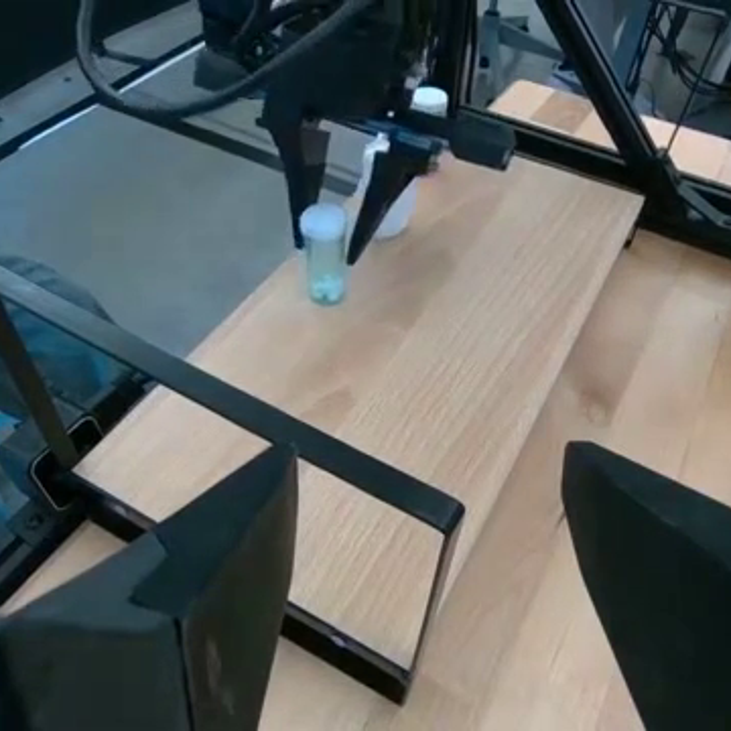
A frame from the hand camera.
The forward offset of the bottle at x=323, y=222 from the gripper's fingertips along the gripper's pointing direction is 29.1 cm.
